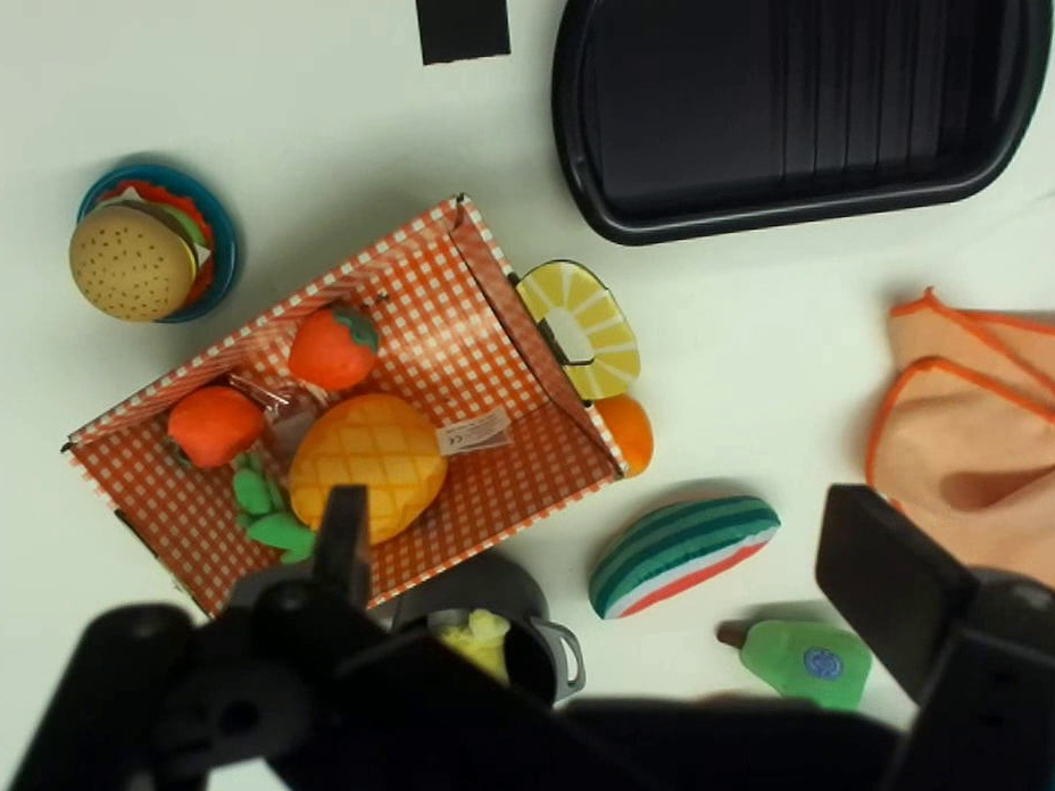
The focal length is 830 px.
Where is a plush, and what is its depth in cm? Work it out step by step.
Pixel: (367, 449)
Edges: (316, 421), (414, 519)
Apparent span = √((414 − 316)² + (519 − 421)²) = 139 px
Actual span ≈ 8.2 cm
Distance = focal length × actual span ÷ apparent span = 830 × 8.2 ÷ 139 = 49.0 cm
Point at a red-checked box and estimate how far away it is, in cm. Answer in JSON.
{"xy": [525, 479], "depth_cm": 49.2}
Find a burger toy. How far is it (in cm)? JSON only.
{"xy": [134, 261], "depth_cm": 45.2}
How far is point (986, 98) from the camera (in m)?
0.457
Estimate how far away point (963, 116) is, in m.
0.470
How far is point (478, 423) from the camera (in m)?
0.501
